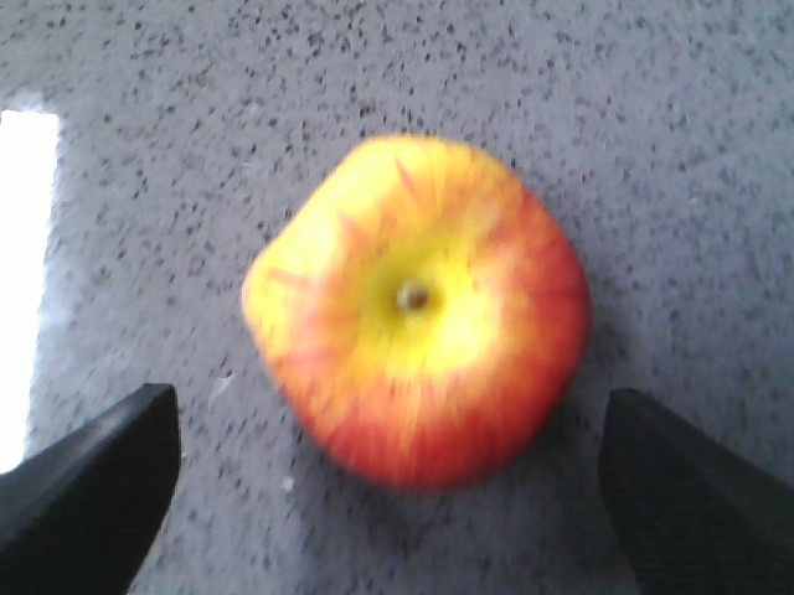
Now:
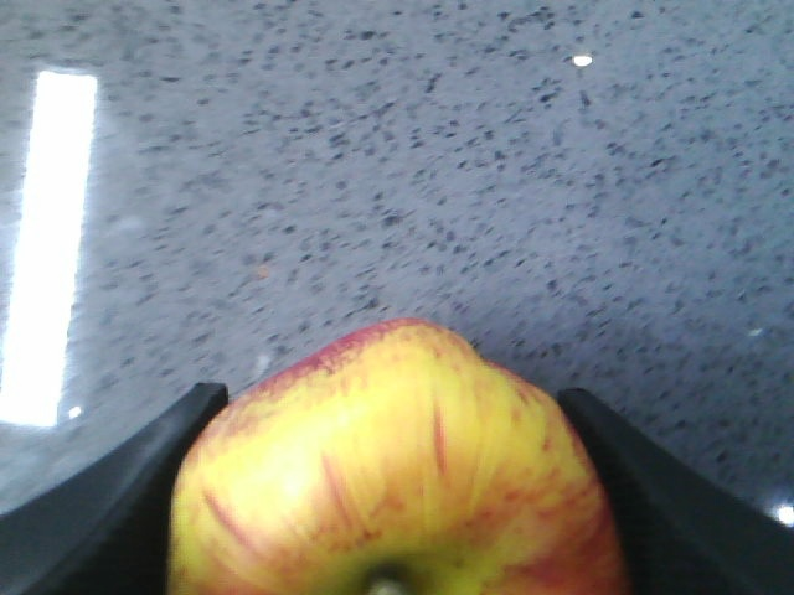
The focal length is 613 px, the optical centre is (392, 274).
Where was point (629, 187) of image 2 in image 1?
[582, 72]
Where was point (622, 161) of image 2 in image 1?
[574, 49]
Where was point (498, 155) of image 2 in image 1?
[459, 47]
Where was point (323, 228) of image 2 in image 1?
[303, 120]
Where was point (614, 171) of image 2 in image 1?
[568, 58]
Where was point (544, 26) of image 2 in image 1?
out of view
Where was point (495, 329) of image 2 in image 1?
hidden
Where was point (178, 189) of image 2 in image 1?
[167, 88]
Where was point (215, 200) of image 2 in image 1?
[202, 97]
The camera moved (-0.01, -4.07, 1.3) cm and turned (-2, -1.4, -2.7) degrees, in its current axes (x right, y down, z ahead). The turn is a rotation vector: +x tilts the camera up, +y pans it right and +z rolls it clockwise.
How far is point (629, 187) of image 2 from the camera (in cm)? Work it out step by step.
In image 1: (582, 72)
Lens distortion: small
Corrected for the turn = (582, 72) rotated by (2, 1.4, 2.7) degrees = (611, 56)
Parallax in y = 56 − 187 = -131 px
Pixels from centre = 56 − 274 = -218 px
Depth = (focal length × move down − pixels from centre × move ahead) ÷ parallax = (613 × (-4.07) − (-218) × 1.3) ÷ (-131) = (-2494.91 − (-283.4)) ÷ (-131) = -2211.51 ÷ (-131) = 16.9 cm
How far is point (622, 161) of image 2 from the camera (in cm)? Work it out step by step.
In image 1: (574, 49)
Lens distortion: small
Corrected for the turn = (574, 49) rotated by (2, 1.4, 2.7) degrees = (604, 32)
Parallax in y = 32 − 161 = -129 px
Pixels from centre = 32 − 274 = -242 px
Depth = (focal length × move down − pixels from centre × move ahead) ÷ parallax = (613 × (-4.07) − (-242) × 1.3) ÷ (-129) = (-2494.91 − (-314.6)) ÷ (-129) = -2180.31 ÷ (-129) = 16.9 cm
